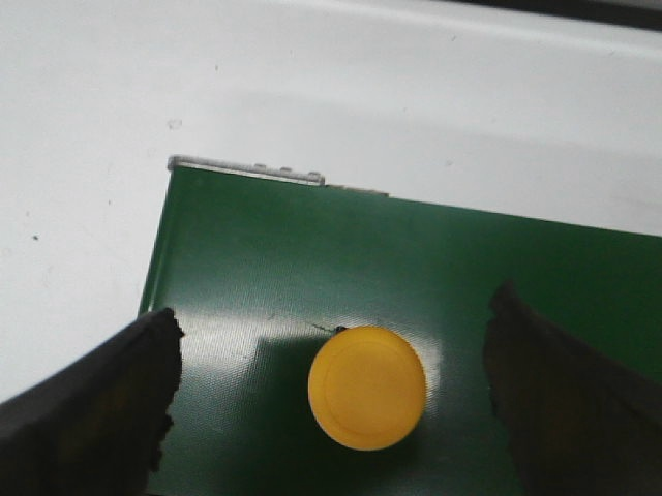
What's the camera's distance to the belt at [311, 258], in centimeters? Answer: 24.3 centimeters.
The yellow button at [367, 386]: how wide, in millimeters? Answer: 38 millimeters.
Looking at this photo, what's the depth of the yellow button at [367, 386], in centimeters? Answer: 15.7 centimeters.
